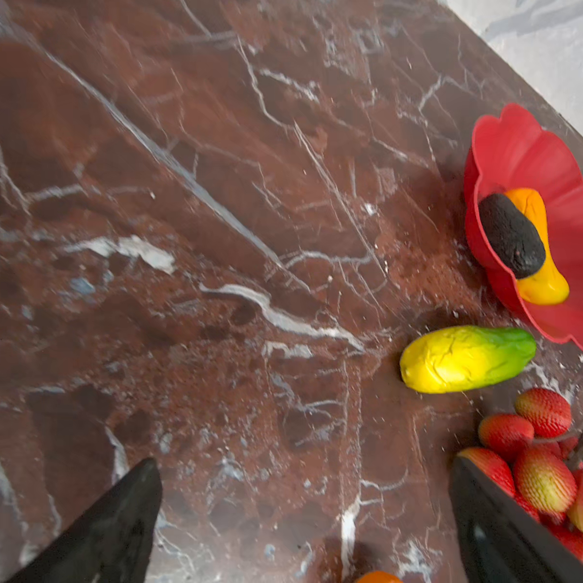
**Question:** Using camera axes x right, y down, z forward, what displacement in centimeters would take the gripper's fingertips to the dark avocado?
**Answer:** 19.0, -9.9, 20.4

